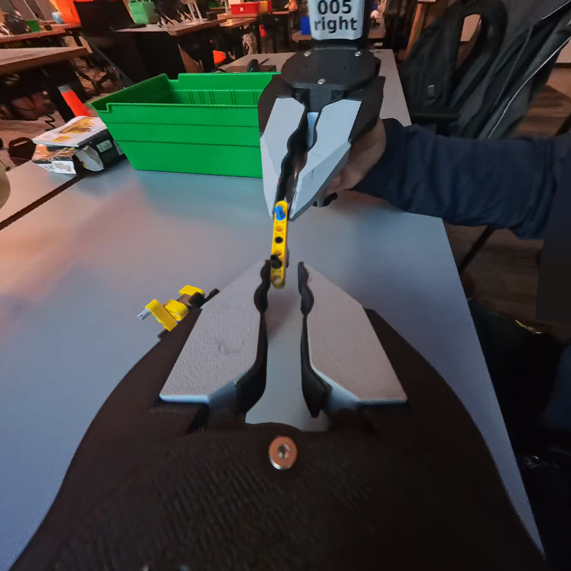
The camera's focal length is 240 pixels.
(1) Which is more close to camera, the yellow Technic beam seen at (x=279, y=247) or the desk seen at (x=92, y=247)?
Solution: the yellow Technic beam
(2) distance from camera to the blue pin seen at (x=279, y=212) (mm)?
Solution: 144 mm
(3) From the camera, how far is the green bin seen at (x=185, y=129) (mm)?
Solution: 353 mm
